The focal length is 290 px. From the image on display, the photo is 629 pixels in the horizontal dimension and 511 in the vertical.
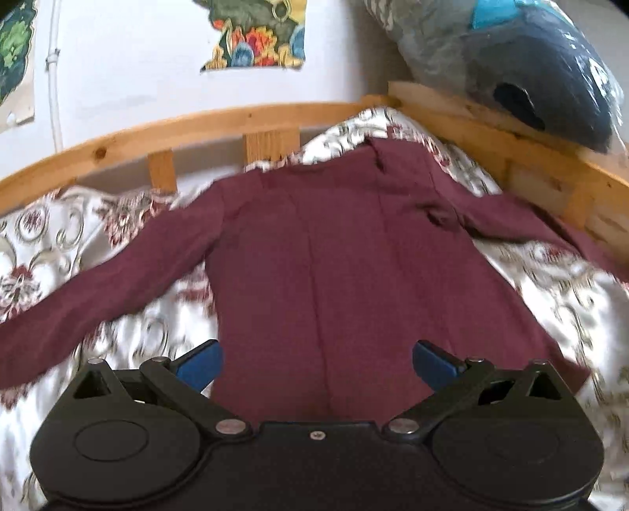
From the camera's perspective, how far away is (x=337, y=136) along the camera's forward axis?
50.5 centimetres

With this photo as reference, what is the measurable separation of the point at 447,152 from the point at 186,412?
0.604m

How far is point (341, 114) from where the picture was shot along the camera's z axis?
57.8cm

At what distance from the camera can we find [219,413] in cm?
6.4

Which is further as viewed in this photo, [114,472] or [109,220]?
[109,220]

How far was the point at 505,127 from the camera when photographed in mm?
424

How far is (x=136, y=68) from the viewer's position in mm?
363

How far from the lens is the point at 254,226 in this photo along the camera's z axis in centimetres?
37.5

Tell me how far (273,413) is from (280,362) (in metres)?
0.054

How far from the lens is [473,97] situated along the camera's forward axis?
1.369 ft

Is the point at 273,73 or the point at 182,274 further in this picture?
the point at 273,73

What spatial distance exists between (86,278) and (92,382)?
30.2 centimetres

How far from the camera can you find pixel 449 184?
0.439 metres

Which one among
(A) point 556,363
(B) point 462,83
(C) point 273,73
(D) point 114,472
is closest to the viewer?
(D) point 114,472

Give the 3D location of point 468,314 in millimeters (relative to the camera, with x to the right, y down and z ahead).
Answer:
(166, 48, 292)

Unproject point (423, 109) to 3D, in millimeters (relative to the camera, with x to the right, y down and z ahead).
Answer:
(243, -374, 574)

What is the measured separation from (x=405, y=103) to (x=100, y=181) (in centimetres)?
68.6

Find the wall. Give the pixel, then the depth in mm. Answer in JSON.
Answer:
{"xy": [151, 59], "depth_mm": 369}

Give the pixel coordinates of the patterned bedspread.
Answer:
(59,244)
